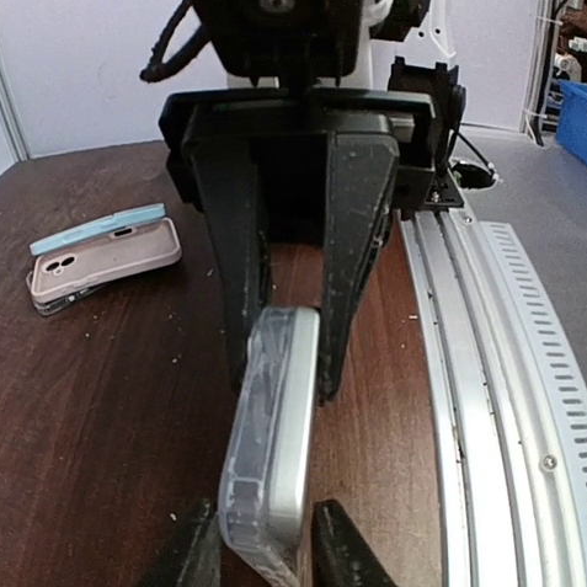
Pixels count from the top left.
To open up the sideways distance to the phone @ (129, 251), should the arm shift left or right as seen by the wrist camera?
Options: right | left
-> right
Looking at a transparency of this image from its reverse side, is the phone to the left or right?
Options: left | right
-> right
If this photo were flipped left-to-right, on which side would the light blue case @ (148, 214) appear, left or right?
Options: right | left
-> right
